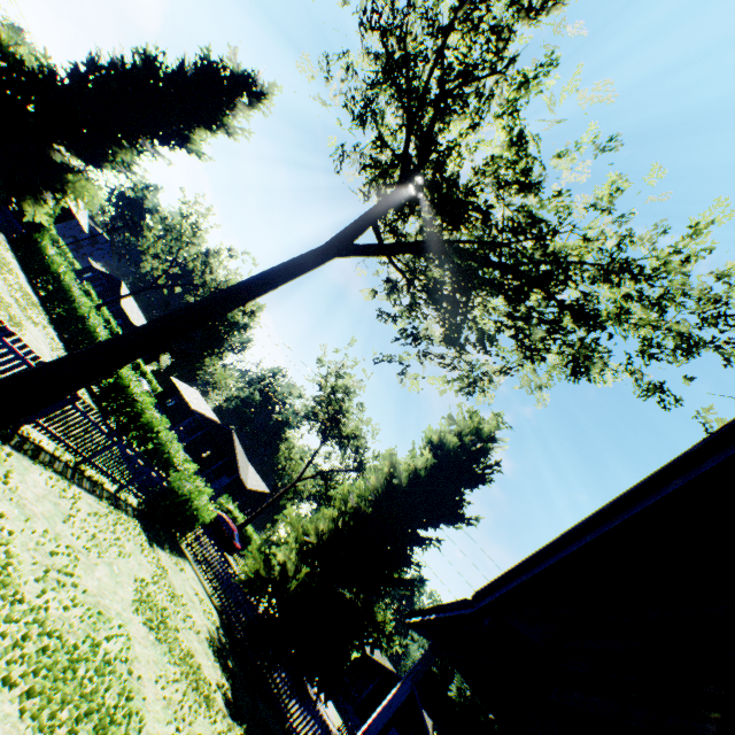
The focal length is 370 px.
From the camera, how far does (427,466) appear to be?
699 inches

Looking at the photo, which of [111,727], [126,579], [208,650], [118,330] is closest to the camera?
[111,727]

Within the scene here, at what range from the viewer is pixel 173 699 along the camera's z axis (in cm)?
758

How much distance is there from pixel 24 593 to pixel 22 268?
27265mm

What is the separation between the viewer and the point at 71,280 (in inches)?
981

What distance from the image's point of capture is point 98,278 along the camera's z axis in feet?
231

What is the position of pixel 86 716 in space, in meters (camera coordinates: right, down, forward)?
(-3.85, 4.78, 5.04)

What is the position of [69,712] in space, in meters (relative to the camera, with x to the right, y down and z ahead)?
(-3.93, 4.55, 4.85)

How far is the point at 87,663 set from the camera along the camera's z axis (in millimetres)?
5719

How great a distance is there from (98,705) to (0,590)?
7.22ft

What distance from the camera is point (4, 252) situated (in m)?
21.4

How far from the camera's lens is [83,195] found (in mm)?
22266

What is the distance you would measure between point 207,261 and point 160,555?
45.0 meters

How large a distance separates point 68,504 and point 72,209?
89.3 feet

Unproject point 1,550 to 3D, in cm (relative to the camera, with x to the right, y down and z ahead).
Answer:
(-555, 278, 557)

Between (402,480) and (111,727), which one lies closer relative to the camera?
(111,727)

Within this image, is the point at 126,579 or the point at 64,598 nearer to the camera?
the point at 64,598

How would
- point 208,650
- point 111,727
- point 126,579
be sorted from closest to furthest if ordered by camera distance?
point 111,727
point 126,579
point 208,650

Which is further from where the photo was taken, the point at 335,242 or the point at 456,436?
the point at 456,436

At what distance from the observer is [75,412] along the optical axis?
9547 mm

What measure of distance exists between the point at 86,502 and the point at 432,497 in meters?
13.8

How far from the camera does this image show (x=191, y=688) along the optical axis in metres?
8.66

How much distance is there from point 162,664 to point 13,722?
4853 mm
